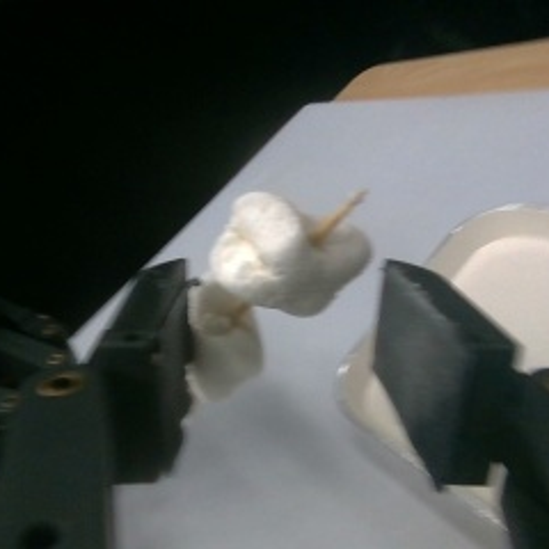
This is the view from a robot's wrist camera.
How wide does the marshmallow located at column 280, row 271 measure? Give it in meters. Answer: Around 0.025 m.
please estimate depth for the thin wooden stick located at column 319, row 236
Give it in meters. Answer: Around 0.087 m.
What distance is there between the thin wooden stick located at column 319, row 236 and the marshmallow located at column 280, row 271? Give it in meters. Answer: Around 0.009 m.
